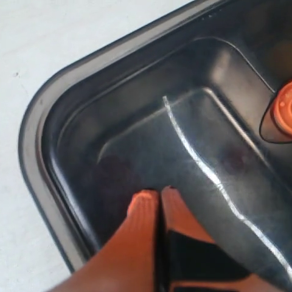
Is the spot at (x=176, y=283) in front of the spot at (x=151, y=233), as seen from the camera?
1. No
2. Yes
2.
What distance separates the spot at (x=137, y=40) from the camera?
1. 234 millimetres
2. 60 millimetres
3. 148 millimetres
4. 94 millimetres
3.
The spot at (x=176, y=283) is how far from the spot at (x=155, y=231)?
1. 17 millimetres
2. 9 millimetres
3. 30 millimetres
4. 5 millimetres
3.
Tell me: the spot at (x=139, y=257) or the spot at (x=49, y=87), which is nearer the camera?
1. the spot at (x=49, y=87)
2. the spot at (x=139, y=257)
2.
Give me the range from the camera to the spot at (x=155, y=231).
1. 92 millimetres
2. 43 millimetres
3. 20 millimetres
1.
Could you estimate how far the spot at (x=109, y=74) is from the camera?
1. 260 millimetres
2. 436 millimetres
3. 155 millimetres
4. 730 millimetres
3.
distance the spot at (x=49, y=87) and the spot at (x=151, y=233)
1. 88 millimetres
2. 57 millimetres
1.
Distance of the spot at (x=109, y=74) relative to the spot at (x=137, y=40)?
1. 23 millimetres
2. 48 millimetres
1.
